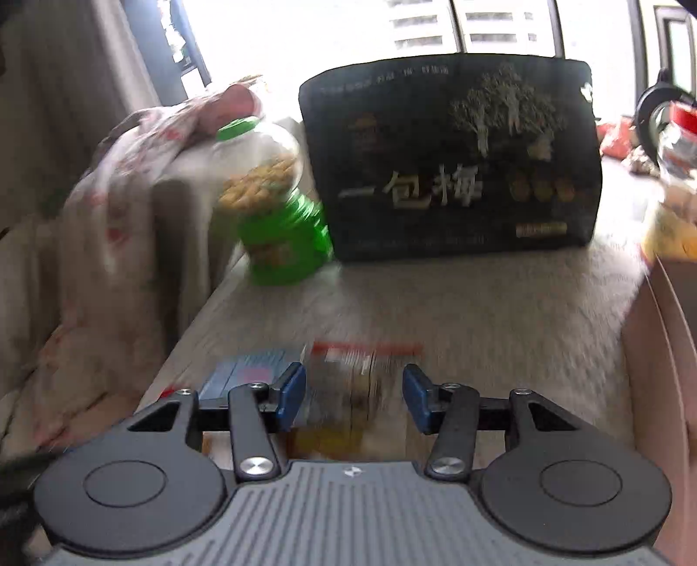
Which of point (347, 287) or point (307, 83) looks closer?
point (307, 83)

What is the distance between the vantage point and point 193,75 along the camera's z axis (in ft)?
6.781

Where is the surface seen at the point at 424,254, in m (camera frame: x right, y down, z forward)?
(0.061, -0.034, 0.266)

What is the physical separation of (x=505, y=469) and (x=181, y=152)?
438 mm

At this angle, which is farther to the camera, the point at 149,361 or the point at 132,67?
the point at 132,67

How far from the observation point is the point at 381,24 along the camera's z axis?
167.1 centimetres

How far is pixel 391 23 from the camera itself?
5.416 feet

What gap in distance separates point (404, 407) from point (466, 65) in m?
0.237

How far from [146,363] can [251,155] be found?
25.9cm

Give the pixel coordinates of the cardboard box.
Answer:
[667, 348]

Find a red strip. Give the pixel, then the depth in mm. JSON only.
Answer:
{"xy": [367, 348], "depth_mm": 223}

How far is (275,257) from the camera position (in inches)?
11.17

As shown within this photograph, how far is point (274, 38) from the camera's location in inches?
73.45

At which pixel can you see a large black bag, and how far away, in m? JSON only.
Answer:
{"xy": [453, 161], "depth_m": 0.218}

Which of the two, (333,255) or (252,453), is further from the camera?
(333,255)

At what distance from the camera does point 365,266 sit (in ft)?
0.937

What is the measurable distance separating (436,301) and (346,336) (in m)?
0.072

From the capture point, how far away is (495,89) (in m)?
0.185

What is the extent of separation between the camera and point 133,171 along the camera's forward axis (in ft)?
0.978

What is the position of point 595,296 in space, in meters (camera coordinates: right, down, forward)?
(0.186, 0.001, 0.197)
